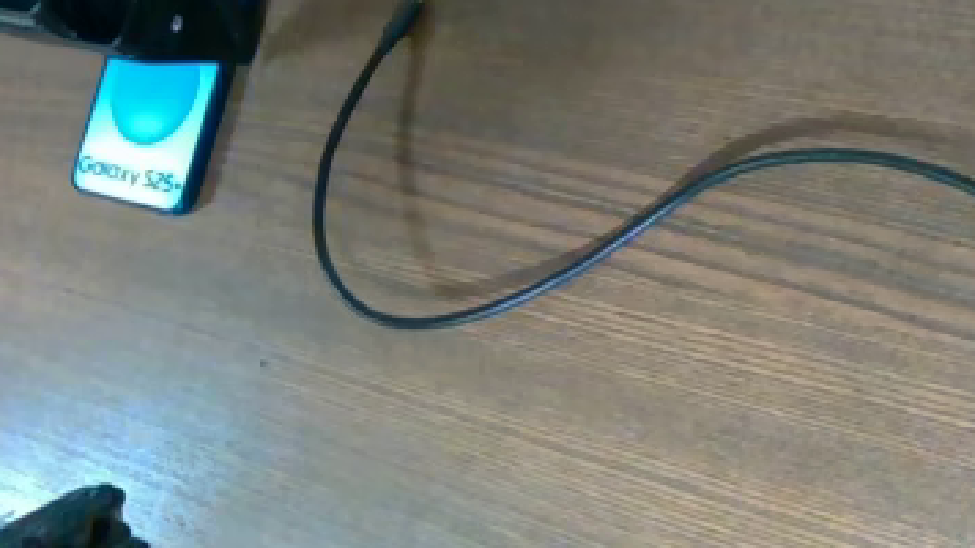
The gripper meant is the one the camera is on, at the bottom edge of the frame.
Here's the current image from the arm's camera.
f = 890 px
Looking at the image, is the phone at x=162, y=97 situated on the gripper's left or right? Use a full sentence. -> Relative to the gripper, the phone at x=162, y=97 is on the left.
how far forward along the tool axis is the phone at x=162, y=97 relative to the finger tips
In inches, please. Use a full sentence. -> The approach depth from the fingertips to the phone at x=162, y=97 is about 12.8 in.
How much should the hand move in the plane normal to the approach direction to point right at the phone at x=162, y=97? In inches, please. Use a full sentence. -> Move the gripper 7.3 in to the left and 1.9 in down.
